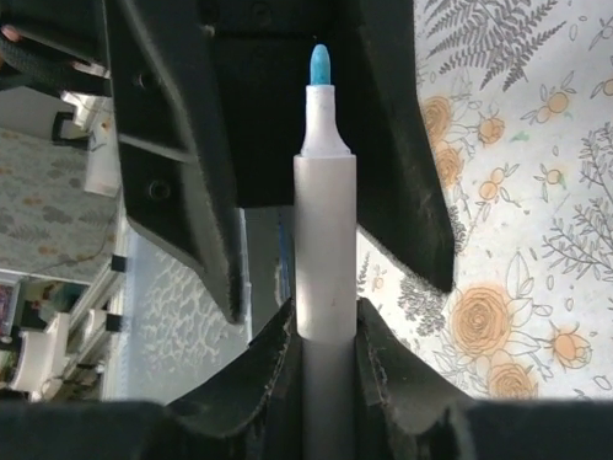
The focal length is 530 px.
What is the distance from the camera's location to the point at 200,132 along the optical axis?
105 mm

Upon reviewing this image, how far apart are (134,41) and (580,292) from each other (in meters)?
0.222

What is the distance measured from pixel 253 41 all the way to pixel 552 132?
0.198m

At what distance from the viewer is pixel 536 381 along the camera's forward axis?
25.6 centimetres

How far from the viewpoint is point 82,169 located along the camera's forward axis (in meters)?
2.546

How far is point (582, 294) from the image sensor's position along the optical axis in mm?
248

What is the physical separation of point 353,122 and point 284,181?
0.115ft

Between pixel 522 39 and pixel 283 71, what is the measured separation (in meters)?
0.222

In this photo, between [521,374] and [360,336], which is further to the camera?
[521,374]

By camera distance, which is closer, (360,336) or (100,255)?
(360,336)

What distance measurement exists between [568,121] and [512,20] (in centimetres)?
8.9

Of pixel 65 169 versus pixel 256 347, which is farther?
pixel 65 169

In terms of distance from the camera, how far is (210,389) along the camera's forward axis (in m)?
0.084

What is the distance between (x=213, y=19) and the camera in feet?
0.494

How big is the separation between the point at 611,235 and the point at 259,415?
23.0 centimetres

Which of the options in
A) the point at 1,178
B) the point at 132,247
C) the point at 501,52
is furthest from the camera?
the point at 1,178

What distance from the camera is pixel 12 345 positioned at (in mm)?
1029

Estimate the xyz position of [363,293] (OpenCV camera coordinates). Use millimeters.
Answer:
(41, 46, 383)

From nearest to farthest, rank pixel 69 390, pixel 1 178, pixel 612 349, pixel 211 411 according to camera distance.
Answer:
1. pixel 211 411
2. pixel 612 349
3. pixel 69 390
4. pixel 1 178

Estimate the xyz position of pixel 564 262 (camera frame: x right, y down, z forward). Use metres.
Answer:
(0.130, 0.016, 0.260)

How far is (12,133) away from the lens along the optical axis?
2.473 meters

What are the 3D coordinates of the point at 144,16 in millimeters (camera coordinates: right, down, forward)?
(-35, -46, 116)

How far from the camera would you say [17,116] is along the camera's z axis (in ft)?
8.160
